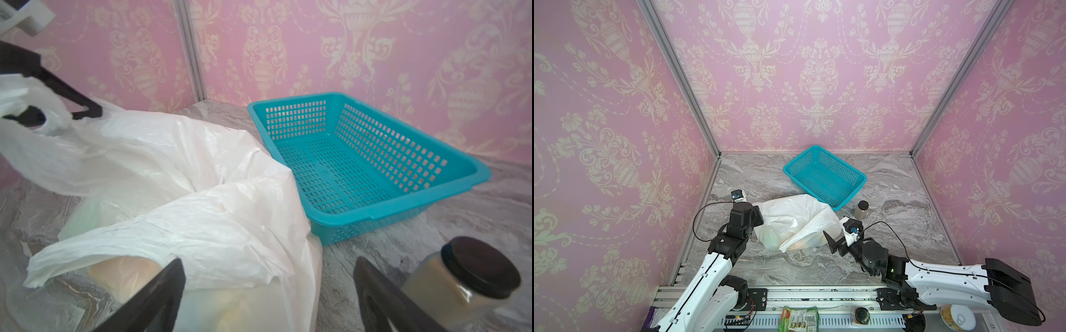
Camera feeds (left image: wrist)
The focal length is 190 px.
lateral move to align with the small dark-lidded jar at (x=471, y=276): Right 16.0 cm.
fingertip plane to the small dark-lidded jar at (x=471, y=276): 2.9 cm.
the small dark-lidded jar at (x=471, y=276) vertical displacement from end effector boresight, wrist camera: Down 5.2 cm.
